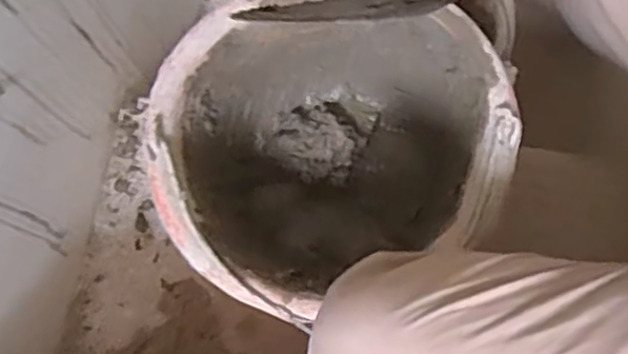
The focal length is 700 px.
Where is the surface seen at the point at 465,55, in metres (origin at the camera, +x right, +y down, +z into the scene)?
(0.109, -0.087, 0.502)

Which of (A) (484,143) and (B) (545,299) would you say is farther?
(A) (484,143)

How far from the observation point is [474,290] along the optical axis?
0.365m

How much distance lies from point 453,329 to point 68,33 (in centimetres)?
38.3

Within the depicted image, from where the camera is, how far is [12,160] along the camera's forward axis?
1.648 ft

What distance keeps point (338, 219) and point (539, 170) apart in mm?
188

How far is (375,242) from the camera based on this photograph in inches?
23.89

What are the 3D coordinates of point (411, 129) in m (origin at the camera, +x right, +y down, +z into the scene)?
(0.088, -0.043, 0.628)

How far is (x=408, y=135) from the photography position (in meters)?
0.632

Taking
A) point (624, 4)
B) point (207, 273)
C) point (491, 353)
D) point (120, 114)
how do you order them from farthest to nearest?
point (120, 114), point (624, 4), point (207, 273), point (491, 353)

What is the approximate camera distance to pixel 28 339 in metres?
0.603

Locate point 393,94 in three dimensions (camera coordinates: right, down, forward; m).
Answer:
(0.069, -0.071, 0.609)

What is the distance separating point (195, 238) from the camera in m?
0.474

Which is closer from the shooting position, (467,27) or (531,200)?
(467,27)

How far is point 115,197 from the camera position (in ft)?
2.127

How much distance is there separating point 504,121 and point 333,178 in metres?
0.189

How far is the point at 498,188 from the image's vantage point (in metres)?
0.466

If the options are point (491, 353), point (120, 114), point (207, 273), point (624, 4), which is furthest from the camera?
point (120, 114)

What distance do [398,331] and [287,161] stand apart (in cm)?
27.3

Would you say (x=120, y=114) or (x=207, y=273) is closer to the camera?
(x=207, y=273)

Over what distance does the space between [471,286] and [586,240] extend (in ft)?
0.908

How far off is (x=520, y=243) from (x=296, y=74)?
9.55 inches

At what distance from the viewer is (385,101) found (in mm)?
614
